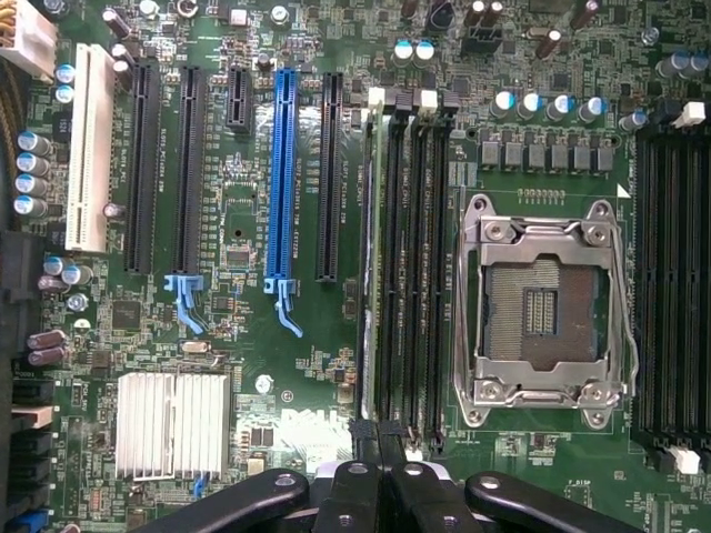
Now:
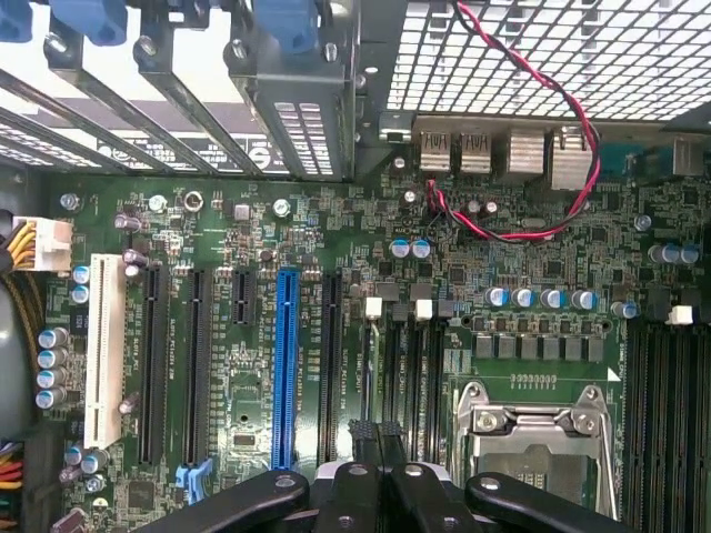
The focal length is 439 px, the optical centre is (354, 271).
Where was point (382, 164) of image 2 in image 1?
out of view
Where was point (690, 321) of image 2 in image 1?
[703, 117]
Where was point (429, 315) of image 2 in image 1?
[434, 108]
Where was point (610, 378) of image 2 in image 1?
[620, 194]
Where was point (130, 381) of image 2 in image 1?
[117, 193]
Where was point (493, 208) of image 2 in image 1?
[499, 7]
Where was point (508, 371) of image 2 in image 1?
[515, 185]
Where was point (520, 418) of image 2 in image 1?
[529, 228]
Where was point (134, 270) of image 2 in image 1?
[123, 66]
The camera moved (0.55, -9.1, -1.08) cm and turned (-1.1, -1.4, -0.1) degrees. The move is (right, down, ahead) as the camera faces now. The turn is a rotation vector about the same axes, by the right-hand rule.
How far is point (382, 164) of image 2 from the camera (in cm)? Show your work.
Match in image 1: out of view, so can't triangulate
Depth ≈ 20.8 cm
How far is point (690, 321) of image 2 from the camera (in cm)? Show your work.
Match in image 1: (703, 117)
Lens distortion: small
Without the rotation = (703, 117) rotated by (1.1, 1.4, 0.1) degrees = (724, 105)
Disparity in y = 105 - 321 = -216 px
Pixels from centre = 105 - 271 = -166 px
Depth = (focal length × move down - pixels from centre × move ahead) / disparity = (439 × (-9.1) - (-166) × (-1.08)) / (-216) = (-3994.9 - 179.28) / (-216) = -4174.18 / (-216) = 19.3 cm
